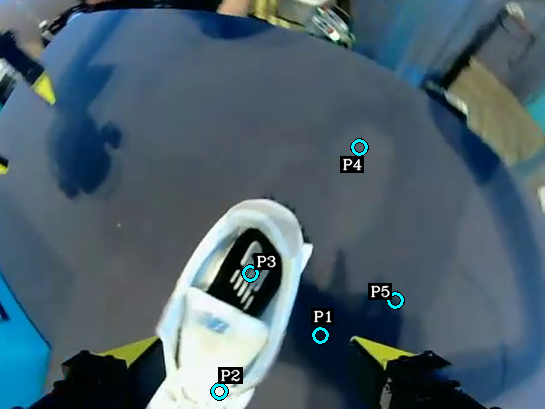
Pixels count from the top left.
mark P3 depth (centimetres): 23
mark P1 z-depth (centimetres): 25
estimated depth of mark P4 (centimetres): 31
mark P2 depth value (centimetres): 16
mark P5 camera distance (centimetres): 26
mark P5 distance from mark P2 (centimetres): 21
